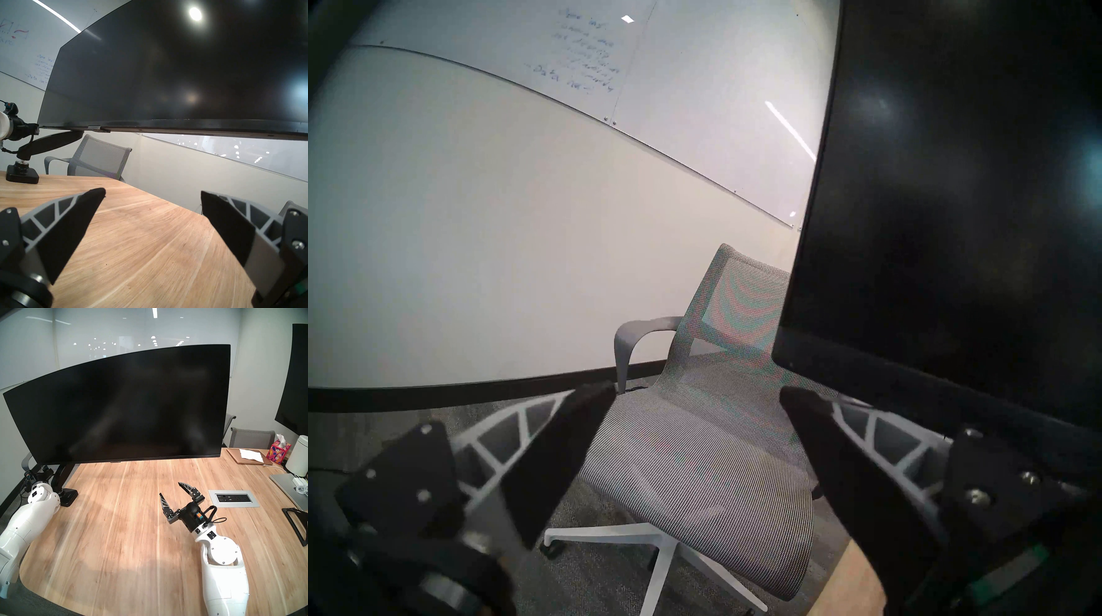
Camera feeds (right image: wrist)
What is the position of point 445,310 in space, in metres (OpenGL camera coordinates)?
(-0.940, -0.006, -0.967)

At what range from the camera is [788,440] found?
0.81 metres

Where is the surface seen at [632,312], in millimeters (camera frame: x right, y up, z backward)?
(-385, -16, -1616)

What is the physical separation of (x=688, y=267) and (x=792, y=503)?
137.3 centimetres

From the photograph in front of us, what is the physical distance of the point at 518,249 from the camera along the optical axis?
107.9cm

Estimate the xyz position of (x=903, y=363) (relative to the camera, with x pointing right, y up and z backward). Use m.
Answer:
(0.063, -0.017, -0.090)

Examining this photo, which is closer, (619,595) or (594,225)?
(619,595)

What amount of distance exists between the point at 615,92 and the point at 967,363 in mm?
1394

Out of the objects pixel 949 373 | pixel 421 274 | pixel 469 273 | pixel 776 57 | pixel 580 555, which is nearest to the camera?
pixel 949 373

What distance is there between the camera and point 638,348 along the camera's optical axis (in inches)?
69.75

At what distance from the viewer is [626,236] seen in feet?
4.61

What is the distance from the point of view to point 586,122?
106.4 centimetres

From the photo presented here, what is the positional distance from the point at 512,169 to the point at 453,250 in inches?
13.62

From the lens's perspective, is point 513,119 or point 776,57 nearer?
point 513,119

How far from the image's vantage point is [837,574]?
7.97 inches

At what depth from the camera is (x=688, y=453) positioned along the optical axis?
2.163ft

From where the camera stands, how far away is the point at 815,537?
3.787 feet

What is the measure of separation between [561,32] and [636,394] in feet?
4.03

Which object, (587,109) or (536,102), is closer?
(536,102)

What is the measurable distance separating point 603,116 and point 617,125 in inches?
2.71

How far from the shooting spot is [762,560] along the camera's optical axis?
17.51 inches

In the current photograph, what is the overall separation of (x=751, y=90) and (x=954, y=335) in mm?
1910

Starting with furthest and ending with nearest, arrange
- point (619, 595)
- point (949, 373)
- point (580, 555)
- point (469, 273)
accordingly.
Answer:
1. point (469, 273)
2. point (580, 555)
3. point (619, 595)
4. point (949, 373)
